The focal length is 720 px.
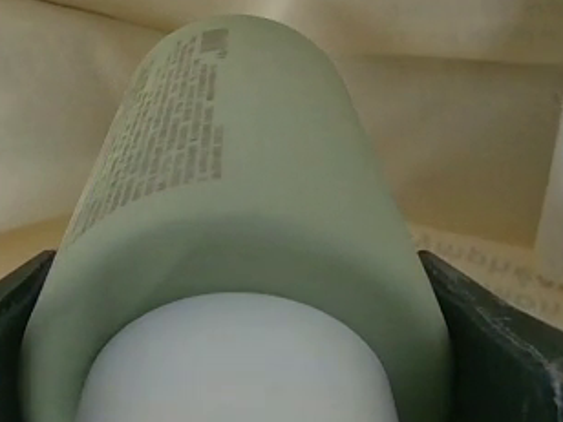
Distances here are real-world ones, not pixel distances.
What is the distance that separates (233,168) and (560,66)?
24.0 cm

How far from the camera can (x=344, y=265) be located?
4.11 inches

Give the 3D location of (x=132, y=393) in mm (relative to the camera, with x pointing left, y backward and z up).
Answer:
(19, -91, -23)

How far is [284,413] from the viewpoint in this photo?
85 mm

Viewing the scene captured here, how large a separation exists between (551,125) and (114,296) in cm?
26.2

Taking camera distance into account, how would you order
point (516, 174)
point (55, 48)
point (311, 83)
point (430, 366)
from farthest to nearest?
point (516, 174)
point (55, 48)
point (311, 83)
point (430, 366)

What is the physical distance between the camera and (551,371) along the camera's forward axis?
8.7cm

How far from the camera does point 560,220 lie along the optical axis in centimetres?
25.6

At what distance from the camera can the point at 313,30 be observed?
0.307 meters

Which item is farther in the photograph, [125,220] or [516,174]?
[516,174]

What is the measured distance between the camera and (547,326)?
10.6 cm

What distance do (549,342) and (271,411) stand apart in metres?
0.039

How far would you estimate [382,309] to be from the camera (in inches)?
4.22

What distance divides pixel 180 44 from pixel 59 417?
0.098m

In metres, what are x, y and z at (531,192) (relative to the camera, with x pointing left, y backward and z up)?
(-0.111, -0.325, 0.009)

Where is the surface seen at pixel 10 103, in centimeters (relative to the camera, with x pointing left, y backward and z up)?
(8.1, -20.9, 3.2)

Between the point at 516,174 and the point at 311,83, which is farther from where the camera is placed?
the point at 516,174

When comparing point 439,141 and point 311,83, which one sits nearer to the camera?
point 311,83

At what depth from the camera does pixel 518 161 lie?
0.327m

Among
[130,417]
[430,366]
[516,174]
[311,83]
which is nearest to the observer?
[130,417]

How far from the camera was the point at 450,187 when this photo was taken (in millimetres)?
340

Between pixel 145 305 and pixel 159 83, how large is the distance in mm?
67

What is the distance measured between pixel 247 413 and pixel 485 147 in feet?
0.892
